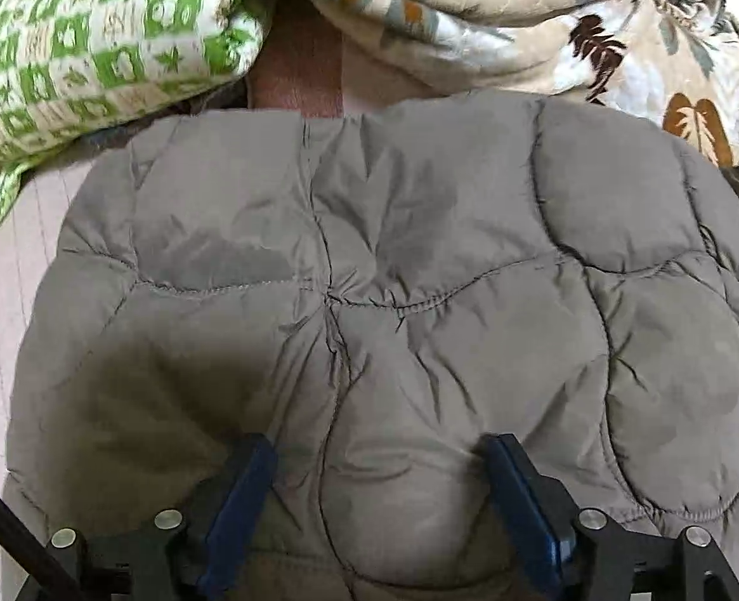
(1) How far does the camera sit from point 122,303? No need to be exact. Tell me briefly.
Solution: I'd say 126 millimeters.
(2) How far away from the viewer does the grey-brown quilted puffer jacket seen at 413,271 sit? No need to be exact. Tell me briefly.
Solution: I'd say 131 millimeters.
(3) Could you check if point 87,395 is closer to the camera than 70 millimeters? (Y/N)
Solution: N.
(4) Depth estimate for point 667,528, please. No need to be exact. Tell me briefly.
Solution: Estimated at 79 millimeters.
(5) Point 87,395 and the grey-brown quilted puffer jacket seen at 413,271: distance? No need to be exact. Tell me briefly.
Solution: About 122 millimeters.
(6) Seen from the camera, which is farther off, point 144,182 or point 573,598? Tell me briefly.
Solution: Point 144,182 is further away.
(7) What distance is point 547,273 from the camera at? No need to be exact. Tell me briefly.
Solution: I'd say 128 millimeters.
